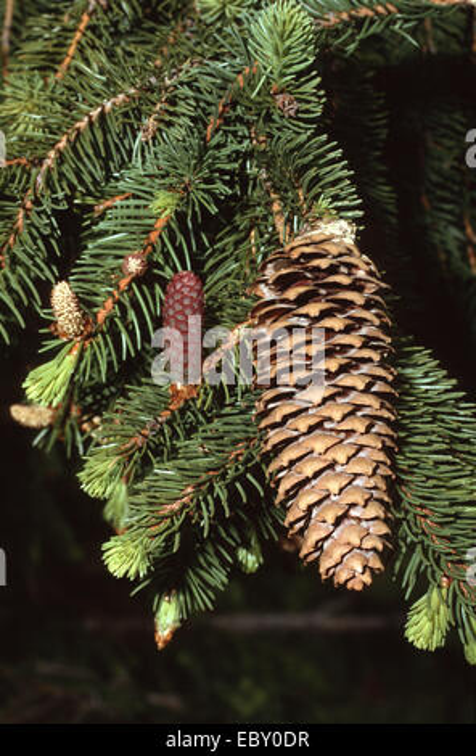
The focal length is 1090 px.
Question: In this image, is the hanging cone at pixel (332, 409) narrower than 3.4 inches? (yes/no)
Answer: Yes.

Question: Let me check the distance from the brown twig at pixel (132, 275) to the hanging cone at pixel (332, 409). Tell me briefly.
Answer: About 3.5 inches, straight-line.

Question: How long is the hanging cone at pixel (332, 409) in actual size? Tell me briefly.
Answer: I'd guess 4.9 inches.

